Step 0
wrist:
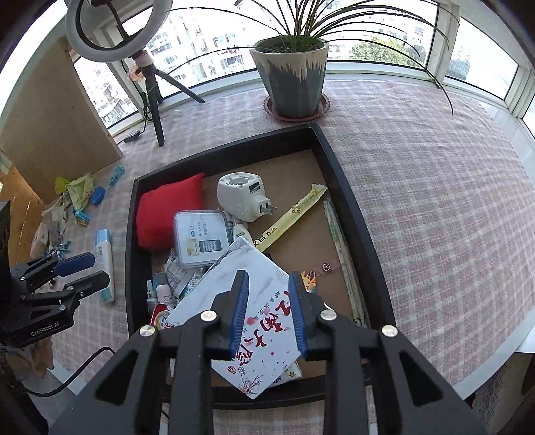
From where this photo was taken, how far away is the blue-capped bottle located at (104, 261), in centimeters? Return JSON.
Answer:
{"value_cm": 28.1}
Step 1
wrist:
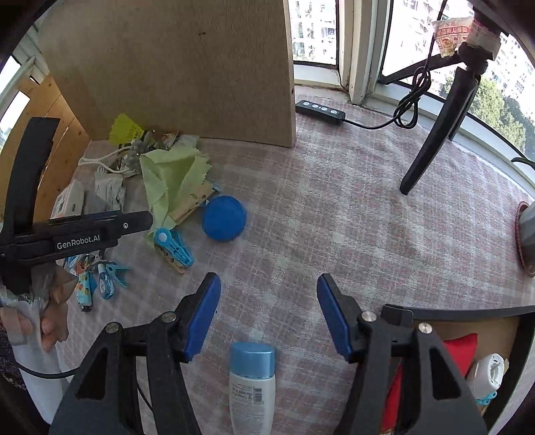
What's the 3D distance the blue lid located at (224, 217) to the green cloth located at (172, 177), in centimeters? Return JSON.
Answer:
{"value_cm": 6.9}
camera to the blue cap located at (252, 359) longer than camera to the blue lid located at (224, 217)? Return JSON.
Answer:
{"value": false}
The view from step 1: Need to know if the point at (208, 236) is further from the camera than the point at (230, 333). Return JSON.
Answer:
{"value": true}
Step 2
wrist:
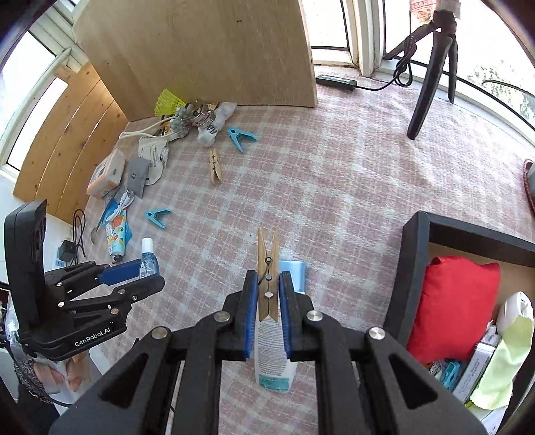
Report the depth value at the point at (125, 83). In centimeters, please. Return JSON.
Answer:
{"value_cm": 27.5}
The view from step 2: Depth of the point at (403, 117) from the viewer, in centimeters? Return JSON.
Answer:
{"value_cm": 21.6}
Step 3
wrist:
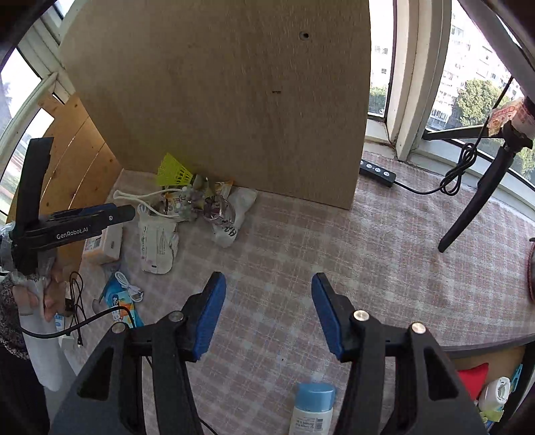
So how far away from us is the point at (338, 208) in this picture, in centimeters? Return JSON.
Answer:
{"value_cm": 24.6}
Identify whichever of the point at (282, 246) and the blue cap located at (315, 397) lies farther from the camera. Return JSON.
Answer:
{"value": "point at (282, 246)"}
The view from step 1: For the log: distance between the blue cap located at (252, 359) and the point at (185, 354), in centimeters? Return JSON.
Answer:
{"value_cm": 9.9}
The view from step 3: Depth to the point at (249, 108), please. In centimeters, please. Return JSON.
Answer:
{"value_cm": 17.5}
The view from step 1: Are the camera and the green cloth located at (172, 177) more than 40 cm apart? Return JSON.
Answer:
{"value": false}
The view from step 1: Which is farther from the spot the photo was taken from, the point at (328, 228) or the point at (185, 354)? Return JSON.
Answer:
{"value": "point at (328, 228)"}
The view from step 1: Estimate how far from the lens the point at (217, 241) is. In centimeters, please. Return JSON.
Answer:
{"value_cm": 19.1}
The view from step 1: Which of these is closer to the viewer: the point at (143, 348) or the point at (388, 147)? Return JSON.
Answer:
{"value": "point at (143, 348)"}
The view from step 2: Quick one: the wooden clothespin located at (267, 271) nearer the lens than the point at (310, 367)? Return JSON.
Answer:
{"value": true}
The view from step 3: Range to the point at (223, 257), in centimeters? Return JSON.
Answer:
{"value_cm": 26.3}
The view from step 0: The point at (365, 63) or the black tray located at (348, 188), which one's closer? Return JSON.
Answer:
{"value": "black tray located at (348, 188)"}
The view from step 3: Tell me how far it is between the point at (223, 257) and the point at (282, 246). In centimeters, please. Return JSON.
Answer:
{"value_cm": 7.8}
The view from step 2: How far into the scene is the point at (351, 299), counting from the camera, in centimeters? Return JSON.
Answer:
{"value_cm": 18.3}
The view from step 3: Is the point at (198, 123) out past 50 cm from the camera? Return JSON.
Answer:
{"value": false}
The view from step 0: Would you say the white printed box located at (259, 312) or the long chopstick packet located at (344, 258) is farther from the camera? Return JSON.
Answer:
{"value": "long chopstick packet"}
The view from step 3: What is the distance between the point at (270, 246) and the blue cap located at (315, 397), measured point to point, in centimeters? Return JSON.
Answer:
{"value_cm": 18.5}
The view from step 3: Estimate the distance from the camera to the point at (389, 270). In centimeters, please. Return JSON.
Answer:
{"value_cm": 20.3}
